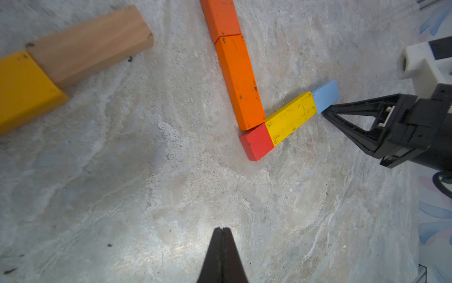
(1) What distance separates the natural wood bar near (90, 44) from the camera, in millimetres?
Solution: 110 millimetres
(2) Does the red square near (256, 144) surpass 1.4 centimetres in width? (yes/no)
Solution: Yes
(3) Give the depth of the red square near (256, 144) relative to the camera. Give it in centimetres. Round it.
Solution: 17 centimetres
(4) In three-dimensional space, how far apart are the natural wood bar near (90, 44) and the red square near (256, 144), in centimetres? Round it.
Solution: 16 centimetres
